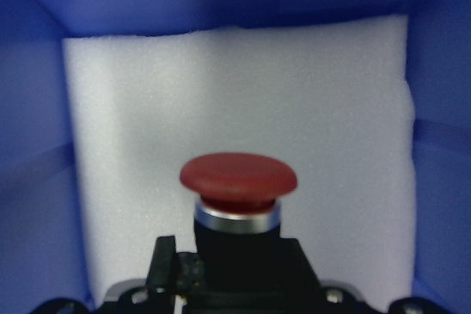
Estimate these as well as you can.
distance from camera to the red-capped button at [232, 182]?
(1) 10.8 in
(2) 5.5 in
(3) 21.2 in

2

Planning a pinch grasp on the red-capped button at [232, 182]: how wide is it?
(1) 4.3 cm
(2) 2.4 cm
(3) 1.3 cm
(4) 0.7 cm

1

